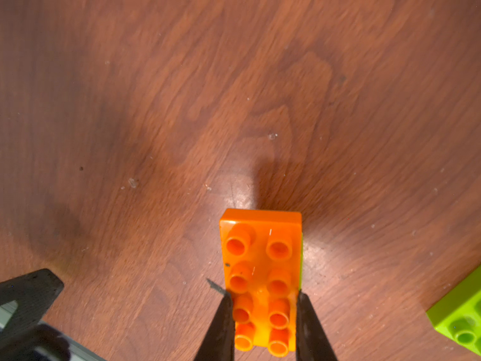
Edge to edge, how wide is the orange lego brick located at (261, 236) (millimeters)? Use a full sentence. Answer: The width of the orange lego brick located at (261, 236) is 31 millimeters.
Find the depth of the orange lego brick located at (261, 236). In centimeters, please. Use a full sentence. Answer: Relative to the camera, the orange lego brick located at (261, 236) sits at a depth of 8.5 centimeters.
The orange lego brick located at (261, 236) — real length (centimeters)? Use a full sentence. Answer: Lengthwise, the orange lego brick located at (261, 236) comes in at around 6.1 centimeters.
